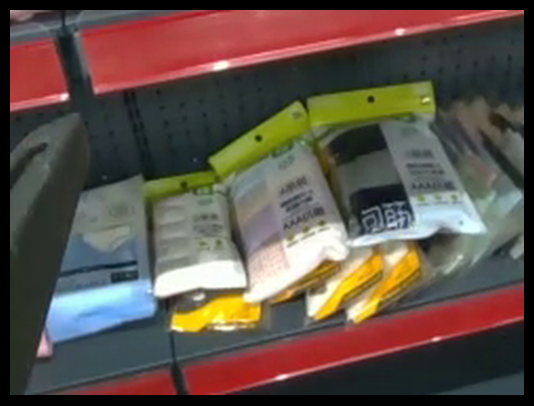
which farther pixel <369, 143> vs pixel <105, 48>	pixel <369, 143>
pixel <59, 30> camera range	0.441 m
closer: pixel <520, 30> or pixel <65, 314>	pixel <65, 314>
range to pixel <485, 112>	0.929 m
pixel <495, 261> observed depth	0.796 m
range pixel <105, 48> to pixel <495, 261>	0.533 m
